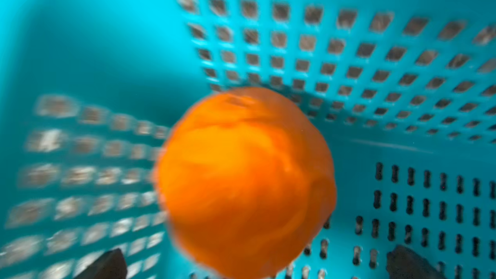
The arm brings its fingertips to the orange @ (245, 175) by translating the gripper 0.3 centimetres left, 2.9 centimetres up and 0.9 centimetres forward.
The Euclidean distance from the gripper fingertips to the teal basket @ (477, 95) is 10.8 centimetres.
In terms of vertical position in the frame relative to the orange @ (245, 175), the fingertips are further down.
